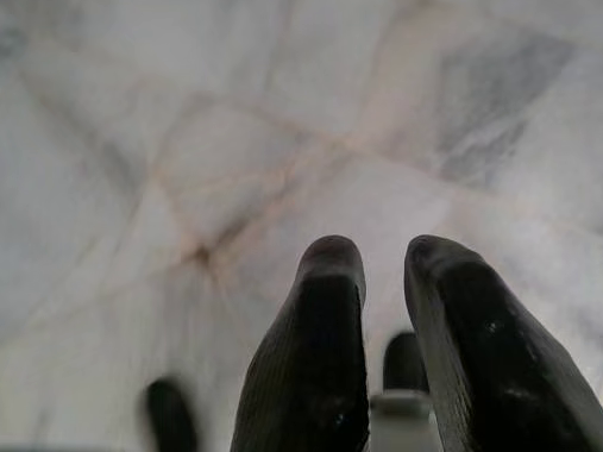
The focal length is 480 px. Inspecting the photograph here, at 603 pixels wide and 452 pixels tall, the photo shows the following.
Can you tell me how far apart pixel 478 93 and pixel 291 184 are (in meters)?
0.300

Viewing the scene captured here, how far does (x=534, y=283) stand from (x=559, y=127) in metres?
0.220

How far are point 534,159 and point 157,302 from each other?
573mm

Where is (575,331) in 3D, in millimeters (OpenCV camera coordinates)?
(355, 137, 601)

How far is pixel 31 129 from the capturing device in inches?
33.59

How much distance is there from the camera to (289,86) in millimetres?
733

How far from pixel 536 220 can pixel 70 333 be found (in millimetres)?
688

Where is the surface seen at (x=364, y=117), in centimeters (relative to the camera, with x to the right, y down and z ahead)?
(9.2, -16.0, 69.6)

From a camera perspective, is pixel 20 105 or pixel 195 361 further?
pixel 20 105

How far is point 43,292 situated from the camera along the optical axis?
2.498ft

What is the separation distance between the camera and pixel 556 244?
2.034 ft

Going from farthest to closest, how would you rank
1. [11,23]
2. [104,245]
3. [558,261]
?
[11,23]
[104,245]
[558,261]

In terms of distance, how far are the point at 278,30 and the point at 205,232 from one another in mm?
345

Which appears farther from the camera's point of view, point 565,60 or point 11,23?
point 11,23

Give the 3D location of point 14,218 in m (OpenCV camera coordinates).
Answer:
(-0.474, -0.013, 0.821)

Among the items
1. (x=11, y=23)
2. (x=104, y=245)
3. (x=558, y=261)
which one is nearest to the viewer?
(x=558, y=261)

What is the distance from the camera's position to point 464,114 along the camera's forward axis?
2.192 feet

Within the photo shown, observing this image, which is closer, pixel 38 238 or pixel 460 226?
pixel 460 226

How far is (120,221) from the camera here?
0.753 metres

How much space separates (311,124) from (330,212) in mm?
137

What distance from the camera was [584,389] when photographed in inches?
3.30

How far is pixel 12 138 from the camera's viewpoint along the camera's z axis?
2.818 feet

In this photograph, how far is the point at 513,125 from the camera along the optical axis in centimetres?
65.3
